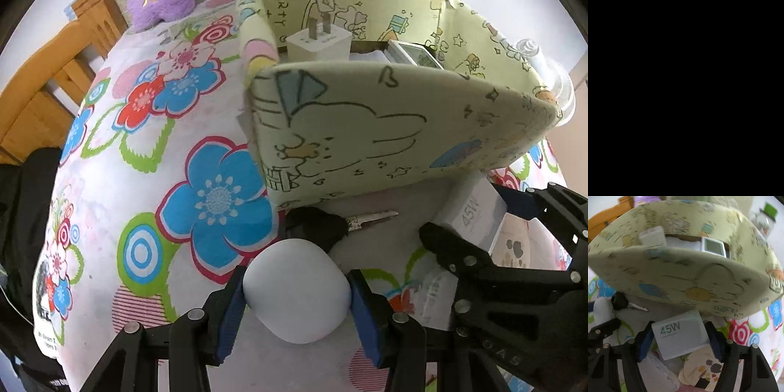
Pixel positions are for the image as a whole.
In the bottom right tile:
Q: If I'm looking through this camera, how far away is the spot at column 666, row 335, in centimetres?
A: I'd say 9.0 centimetres.
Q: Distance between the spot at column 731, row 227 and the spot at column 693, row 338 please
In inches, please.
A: Around 7.5 inches, point to point.
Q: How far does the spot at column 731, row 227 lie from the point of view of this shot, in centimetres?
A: Approximately 12.3 centimetres.
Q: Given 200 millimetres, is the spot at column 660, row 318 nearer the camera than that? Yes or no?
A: Yes.
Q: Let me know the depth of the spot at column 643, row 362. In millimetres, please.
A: Depth: 89 millimetres.
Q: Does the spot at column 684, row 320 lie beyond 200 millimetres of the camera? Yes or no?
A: No.
